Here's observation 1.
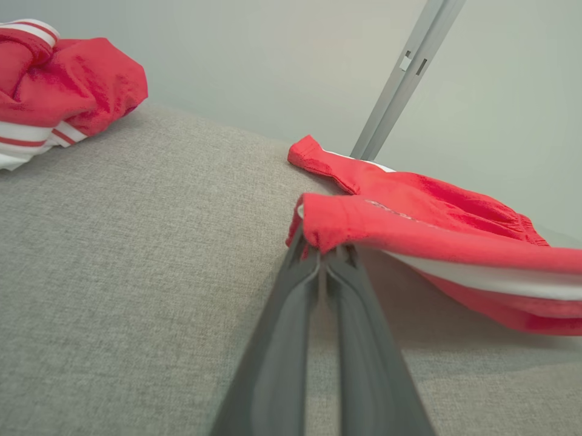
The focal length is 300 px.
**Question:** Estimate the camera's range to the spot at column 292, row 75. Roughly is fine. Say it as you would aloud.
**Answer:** Six hundred two millimetres

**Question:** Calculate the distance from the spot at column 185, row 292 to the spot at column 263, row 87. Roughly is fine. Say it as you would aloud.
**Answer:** Five hundred forty-seven millimetres

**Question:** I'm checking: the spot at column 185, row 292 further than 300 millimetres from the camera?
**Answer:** No

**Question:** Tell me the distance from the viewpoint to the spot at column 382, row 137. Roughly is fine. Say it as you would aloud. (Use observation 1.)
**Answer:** Six hundred ninety-nine millimetres

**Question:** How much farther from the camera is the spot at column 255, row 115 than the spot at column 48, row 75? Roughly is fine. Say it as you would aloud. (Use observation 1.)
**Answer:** Four hundred thirty-four millimetres

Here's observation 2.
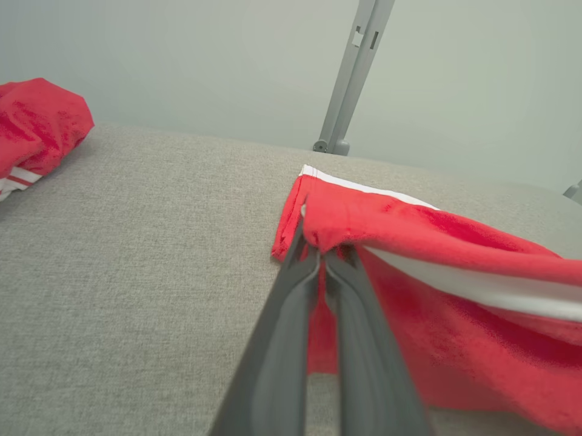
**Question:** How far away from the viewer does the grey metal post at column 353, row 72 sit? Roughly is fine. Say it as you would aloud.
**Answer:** Six hundred forty-six millimetres

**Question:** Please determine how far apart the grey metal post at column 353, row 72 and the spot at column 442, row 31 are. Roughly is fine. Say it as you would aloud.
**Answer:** Two hundred fifteen millimetres

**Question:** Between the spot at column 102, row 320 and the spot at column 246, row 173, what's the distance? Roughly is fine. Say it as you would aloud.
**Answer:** One hundred ninety millimetres

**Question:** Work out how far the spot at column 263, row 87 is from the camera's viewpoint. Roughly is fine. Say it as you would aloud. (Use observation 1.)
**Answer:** Six hundred fourteen millimetres

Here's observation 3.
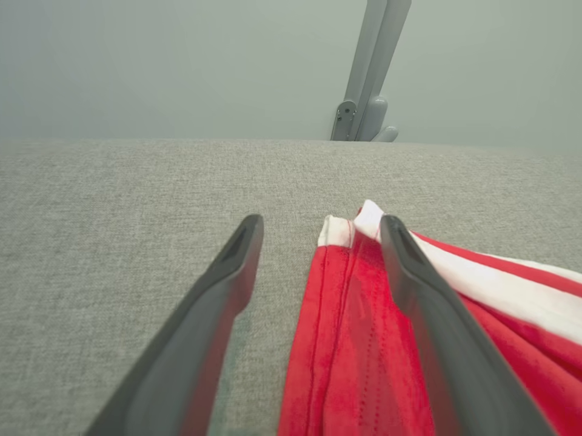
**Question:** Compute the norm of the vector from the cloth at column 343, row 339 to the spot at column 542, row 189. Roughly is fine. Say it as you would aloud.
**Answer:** Two hundred twenty-four millimetres

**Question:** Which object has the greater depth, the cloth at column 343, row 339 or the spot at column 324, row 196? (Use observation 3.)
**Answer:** The spot at column 324, row 196

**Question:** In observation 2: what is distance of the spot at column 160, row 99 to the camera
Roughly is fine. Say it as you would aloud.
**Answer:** Six hundred twenty-two millimetres

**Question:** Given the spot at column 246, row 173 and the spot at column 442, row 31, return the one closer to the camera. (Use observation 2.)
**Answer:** The spot at column 246, row 173

